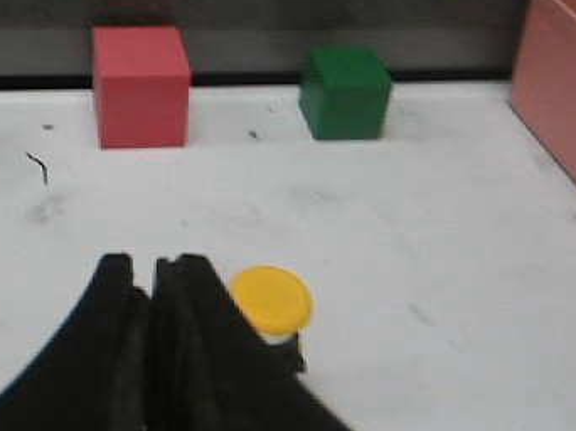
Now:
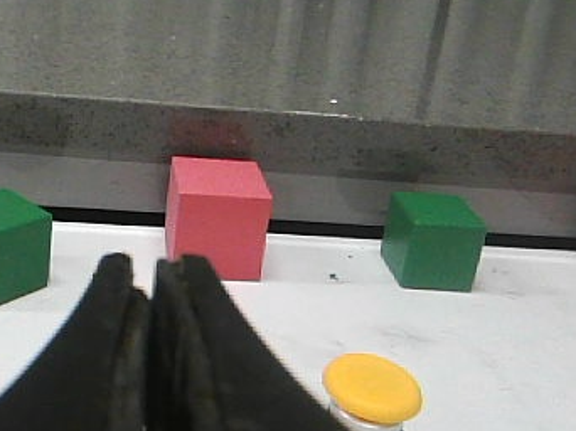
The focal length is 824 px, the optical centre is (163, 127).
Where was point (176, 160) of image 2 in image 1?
[97, 32]
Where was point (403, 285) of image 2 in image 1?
[317, 137]
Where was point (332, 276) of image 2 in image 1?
[252, 135]
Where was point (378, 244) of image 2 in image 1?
[296, 93]
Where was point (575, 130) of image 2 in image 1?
out of view
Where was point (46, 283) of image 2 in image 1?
out of view
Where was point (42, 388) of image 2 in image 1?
on the gripper
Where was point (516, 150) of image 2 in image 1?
out of view
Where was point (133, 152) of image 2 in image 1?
[56, 23]
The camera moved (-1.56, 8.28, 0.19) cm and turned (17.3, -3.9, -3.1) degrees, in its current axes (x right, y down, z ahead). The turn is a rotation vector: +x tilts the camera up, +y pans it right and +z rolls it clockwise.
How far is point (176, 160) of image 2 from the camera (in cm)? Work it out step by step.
Match in image 1: (97, 32)
Lens distortion: small
With the camera's turn undone = (97, 32) rotated by (-17.3, 3.9, 3.1) degrees = (152, 281)
Parallax in y = 281 - 160 = 121 px
Pixels from centre = 281 - 127 = 154 px
Depth = (focal length * move down - pixels from centre * move ahead) / parallax = (824 * 8.28 - 154 * 0.19) / 121 = (6822.72 - 29.26) / 121 = 6793.46 / 121 = 56.1 cm
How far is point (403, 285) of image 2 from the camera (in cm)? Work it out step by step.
Match in image 1: (317, 137)
Lens distortion: small
With the camera's turn undone = (317, 137) rotated by (-17.3, 3.9, 3.1) degrees = (378, 408)
Parallax in y = 408 - 285 = 123 px
Pixels from centre = 408 - 127 = 281 px
Depth = (focal length * move down - pixels from centre * move ahead) / parallax = (824 * 8.28 - 281 * 0.19) / 123 = (6822.72 - 53.39) / 123 = 6769.33 / 123 = 55.0 cm
